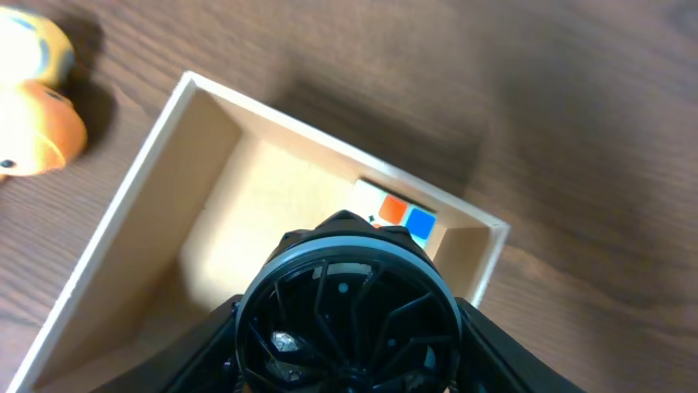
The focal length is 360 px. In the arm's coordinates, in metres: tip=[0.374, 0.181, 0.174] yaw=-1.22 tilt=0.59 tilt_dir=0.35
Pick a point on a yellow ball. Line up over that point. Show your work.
Yellow ball: pixel (37, 50)
Spot straight below the gripper: (345, 325)
Gap right in the image ≈ -0.217 m
Gap up in the image ≈ 0.156 m
Image right, in the arm's axes = (cos(yaw), sin(yaw)) = (cos(-1.22), sin(-1.22)) = (0.344, -0.939)
Image up, in the arm's axes = (-sin(yaw), cos(yaw)) = (0.939, 0.344)
Move = gap right × image right + gap up × image up = -0.217 × (0.344, -0.939) + 0.156 × (0.939, 0.344) = (0.072, 0.257) m
Goal = tip + move = (0.374, 0.181) + (0.072, 0.257) = (0.446, 0.438) m
Distance to move = √(0.072² + 0.257²) = 0.267 m
Lined up before moving (within 0.02 m)? 0.267 ≥ 0.02, so no
